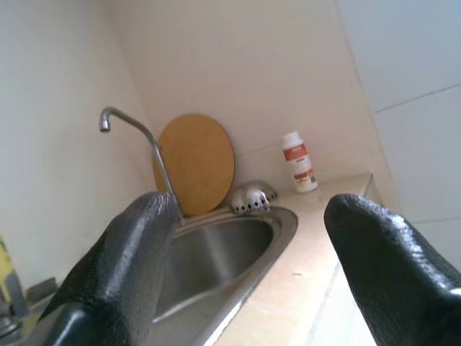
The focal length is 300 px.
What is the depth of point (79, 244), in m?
0.673
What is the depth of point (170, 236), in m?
0.097
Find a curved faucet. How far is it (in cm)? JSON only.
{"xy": [109, 111], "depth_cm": 66.1}
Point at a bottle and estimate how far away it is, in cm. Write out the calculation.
Position in the image: (293, 147)
Opposite edges: (289, 133), (308, 191)
Size in pixels = sqrt((308 - 289)^2 + (191 - 133)^2) = 61 px
Real size: about 13.3 cm
Distance = focal length * real size / size in pixels = 300 * 13.3 / 61 = 65.4 cm
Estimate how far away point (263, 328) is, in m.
0.248
